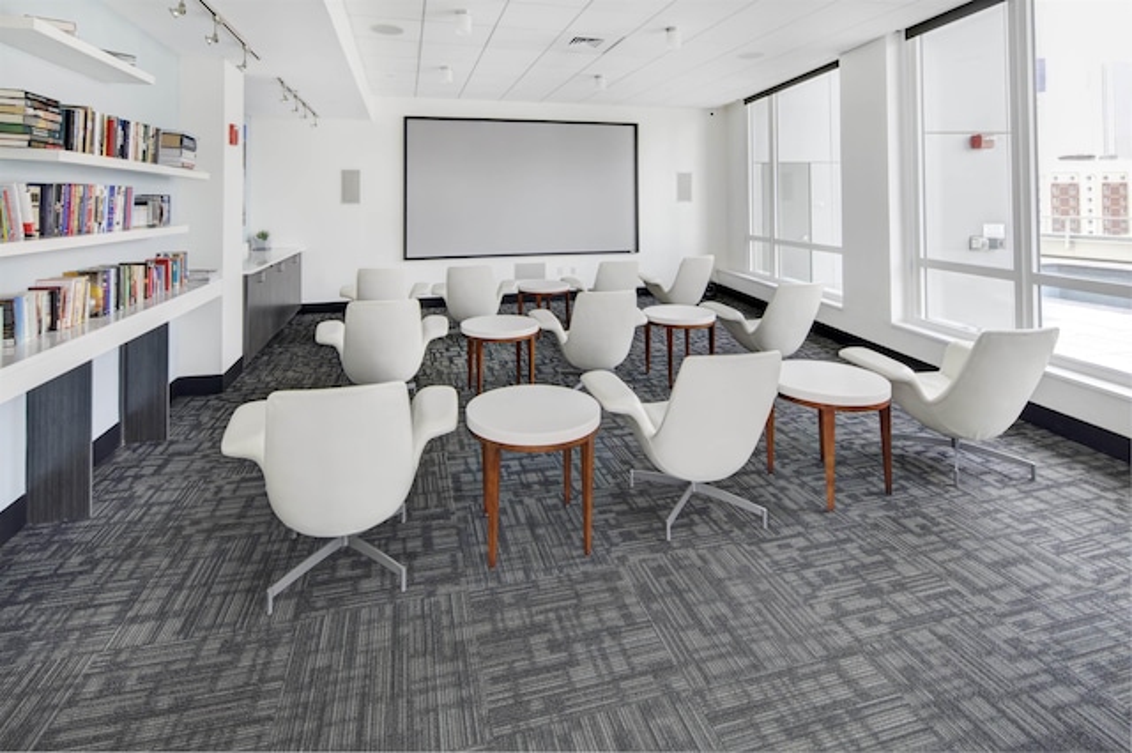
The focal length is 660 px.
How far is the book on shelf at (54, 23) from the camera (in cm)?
281.9
